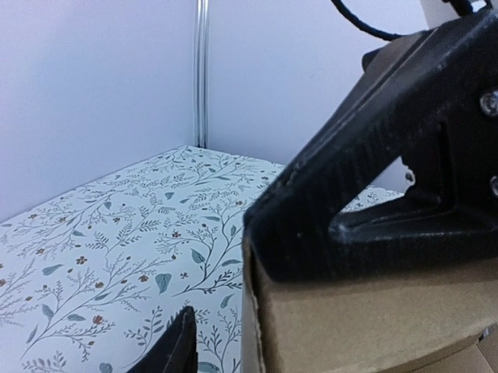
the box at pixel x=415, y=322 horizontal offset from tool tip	right by 37 millimetres
